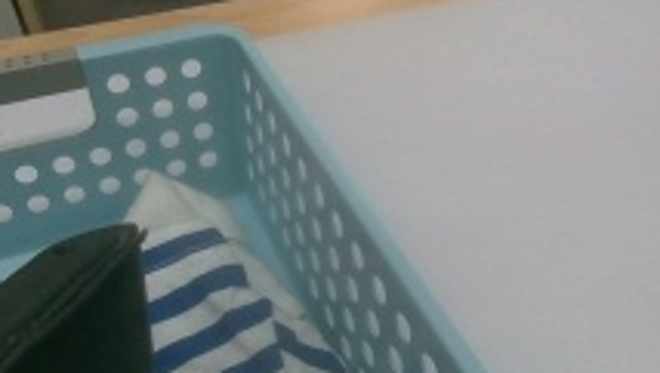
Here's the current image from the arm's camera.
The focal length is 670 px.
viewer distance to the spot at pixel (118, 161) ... 293 mm
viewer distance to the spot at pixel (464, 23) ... 451 mm
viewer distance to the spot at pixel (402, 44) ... 430 mm
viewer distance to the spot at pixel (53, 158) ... 281 mm
